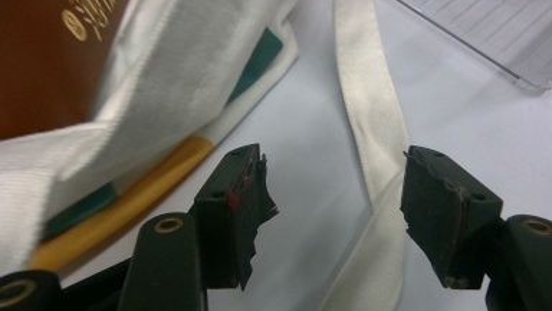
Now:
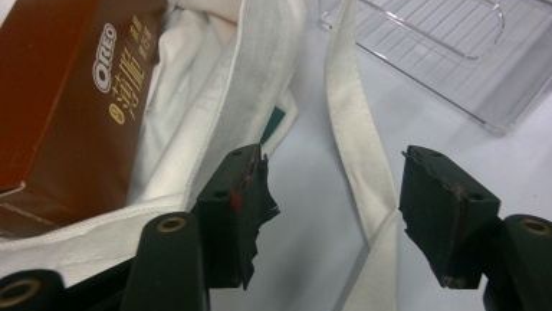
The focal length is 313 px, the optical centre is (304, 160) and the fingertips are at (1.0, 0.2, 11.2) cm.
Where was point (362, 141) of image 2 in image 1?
[373, 86]
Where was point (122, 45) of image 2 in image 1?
out of view
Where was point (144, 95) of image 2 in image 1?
[117, 18]
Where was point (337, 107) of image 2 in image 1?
[346, 43]
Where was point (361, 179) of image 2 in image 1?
[368, 130]
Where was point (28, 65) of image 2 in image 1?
out of view
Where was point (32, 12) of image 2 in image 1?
out of view
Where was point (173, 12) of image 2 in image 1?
out of view
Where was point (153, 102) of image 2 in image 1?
[128, 30]
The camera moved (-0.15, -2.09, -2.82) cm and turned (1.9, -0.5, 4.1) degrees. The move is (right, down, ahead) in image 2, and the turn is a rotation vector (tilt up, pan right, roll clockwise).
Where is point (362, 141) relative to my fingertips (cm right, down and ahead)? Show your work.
Match in image 1: (373, 86)
Lens distortion: small
Corrected for the turn = (373, 86) rotated by (-1.9, 0.5, -4.1) degrees = (370, 92)
Parallax in y = 92 - 141 = -49 px
Pixels from centre = 92 - 160 = -68 px
Depth = (focal length * move down - pixels from centre * move ahead) / parallax = (313 * (-2.09) - (-68) * (-2.82)) / (-49) = (-654.17 - 191.76) / (-49) = -845.93 / (-49) = 17.3 cm
Right of the camera = (x - centre x) * depth / focal length = (362 - 304) * 17.3 / 313 = 3.2 cm
Down from the camera = (y - centre y) * depth / focal length = (141 - 160) * 17.3 / 313 = -1.1 cm
Offset = (right, down, depth) - fingertips = (3.2, -1.1, 17.3) - (1.0, 0.2, 11.2) = (2.2, -1.3, 6.1) cm
Between the fingers? no
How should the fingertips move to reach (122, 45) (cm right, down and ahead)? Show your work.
Match in image 1: out of view, so can't triangulate
Estimated depth: about 17.2 cm
Right of the camera = (x - centre x) * depth / focal length = (122 - 304) * 17.2 / 313 = -10.0 cm
Down from the camera = (y - centre y) * depth / focal length = (45 - 160) * 17.2 / 313 = -6.3 cm
Offset = (right, down, depth) - fingertips = (-10.0, -6.3, 17.2) - (1.0, 0.2, 11.2) = (-11.0, -6.5, 6.0) cm
Between the fingers? no
